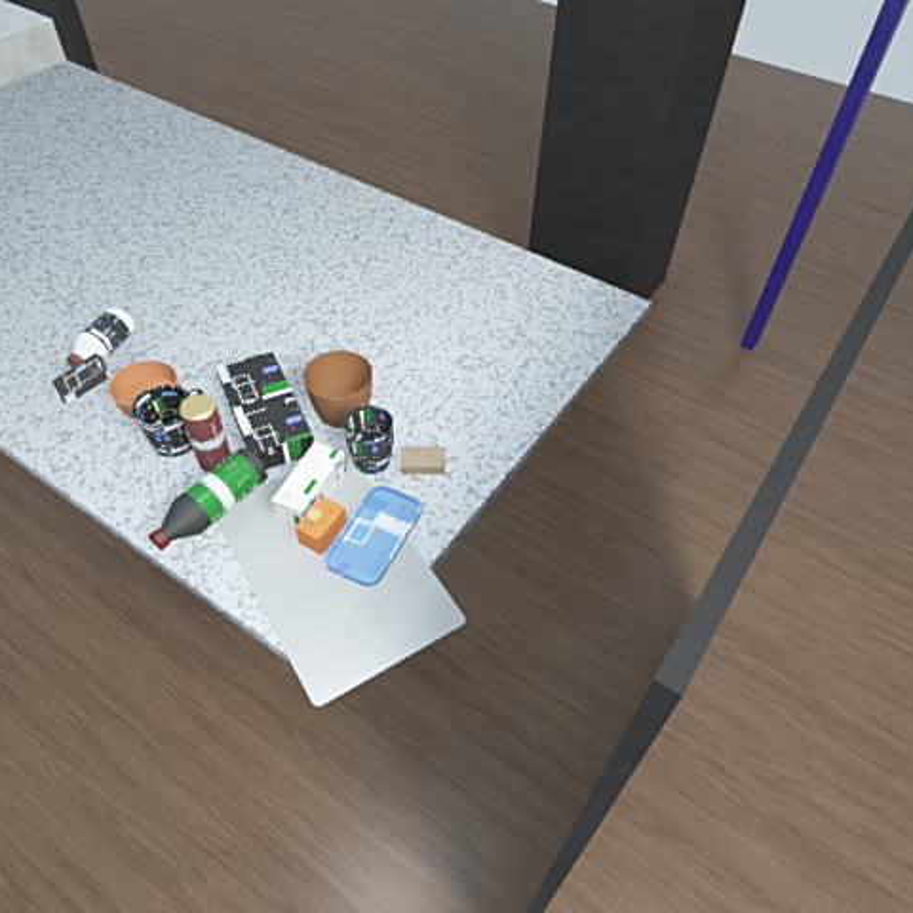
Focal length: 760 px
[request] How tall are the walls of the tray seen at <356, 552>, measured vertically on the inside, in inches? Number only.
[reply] 0.4
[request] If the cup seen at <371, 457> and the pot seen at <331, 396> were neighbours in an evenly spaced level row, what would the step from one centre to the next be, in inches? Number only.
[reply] 5.1
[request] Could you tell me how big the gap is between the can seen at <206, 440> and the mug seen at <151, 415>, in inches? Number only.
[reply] 0.7
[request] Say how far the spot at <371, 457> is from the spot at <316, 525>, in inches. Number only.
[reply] 5.7
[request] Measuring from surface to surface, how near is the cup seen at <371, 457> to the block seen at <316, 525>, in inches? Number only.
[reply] 3.4
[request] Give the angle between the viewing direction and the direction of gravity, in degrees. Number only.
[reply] 40
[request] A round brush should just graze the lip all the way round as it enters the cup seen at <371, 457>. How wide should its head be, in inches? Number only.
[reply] 3.0
